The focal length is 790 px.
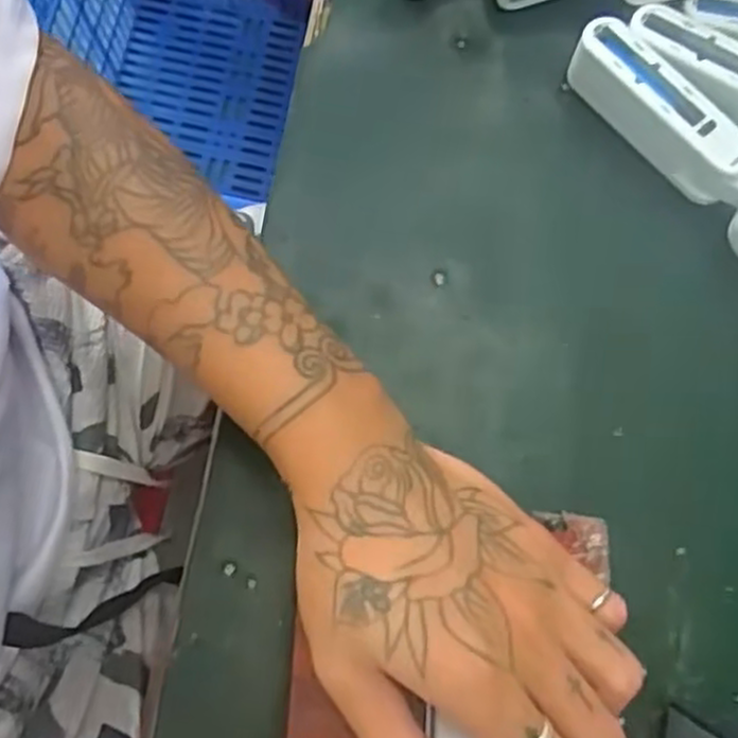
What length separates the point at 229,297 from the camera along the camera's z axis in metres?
0.312

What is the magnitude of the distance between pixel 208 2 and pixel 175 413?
2.747 feet

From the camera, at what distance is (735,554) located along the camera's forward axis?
389 mm

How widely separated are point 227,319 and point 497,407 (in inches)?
5.77

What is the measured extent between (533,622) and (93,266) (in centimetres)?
21.9

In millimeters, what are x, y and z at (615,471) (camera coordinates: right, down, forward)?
(117, 48, 390)

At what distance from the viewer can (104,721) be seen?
1.695ft

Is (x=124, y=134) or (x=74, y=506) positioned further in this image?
(x=74, y=506)

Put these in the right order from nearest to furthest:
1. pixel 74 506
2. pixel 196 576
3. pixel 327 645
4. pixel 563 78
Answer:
pixel 327 645 < pixel 196 576 < pixel 563 78 < pixel 74 506

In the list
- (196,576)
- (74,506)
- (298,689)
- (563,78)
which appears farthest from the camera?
(74,506)

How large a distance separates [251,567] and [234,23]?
1.010 m

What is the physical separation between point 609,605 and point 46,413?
1.125 feet

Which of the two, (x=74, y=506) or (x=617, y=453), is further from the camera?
(x=74, y=506)

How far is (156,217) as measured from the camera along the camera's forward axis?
312mm

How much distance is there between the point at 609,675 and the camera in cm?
29.8

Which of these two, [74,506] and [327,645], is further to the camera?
[74,506]

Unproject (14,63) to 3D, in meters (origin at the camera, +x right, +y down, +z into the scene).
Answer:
(-0.143, -0.124, 0.306)

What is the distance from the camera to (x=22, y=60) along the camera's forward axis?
30.8cm

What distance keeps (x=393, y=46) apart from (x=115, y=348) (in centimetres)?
27.1

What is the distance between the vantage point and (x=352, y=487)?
11.76 inches

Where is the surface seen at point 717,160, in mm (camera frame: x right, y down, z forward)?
(161, -98, 369)

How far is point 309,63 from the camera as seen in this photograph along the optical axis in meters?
0.409

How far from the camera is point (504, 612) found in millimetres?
290
